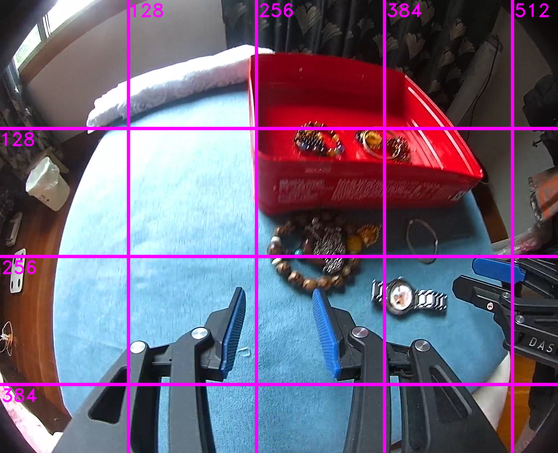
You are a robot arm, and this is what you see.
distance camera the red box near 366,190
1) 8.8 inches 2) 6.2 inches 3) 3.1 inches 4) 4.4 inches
2
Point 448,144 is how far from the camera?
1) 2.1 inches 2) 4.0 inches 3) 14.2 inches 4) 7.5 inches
4
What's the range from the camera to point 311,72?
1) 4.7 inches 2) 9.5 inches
2
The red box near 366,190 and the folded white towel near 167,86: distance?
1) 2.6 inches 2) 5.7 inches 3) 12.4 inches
3
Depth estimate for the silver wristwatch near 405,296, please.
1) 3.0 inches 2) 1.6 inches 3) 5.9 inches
3
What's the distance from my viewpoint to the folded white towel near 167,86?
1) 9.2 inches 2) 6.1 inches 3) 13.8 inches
1
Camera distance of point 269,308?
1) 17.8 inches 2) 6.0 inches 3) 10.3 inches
2
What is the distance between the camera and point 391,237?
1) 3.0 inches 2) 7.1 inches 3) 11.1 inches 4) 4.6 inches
2
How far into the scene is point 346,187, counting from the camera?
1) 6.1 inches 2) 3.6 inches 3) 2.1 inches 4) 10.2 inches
1
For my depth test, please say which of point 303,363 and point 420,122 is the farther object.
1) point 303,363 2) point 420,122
2
